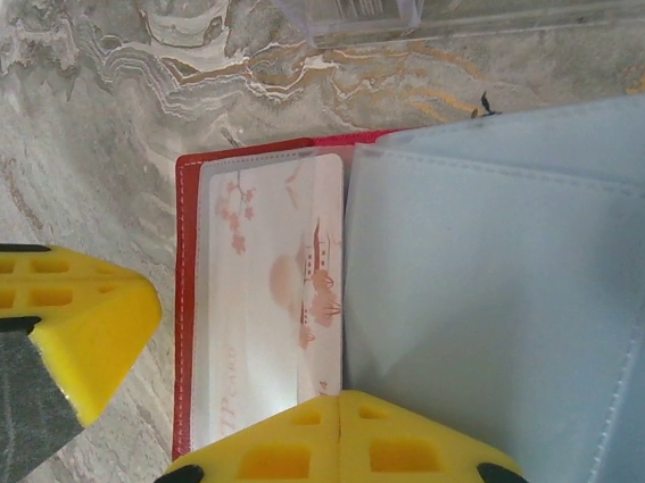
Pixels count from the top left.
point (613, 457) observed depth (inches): 2.7
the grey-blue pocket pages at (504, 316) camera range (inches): 2.9
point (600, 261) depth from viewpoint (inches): 2.7
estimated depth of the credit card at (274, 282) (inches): 4.4
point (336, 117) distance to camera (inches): 4.4
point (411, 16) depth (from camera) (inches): 3.8
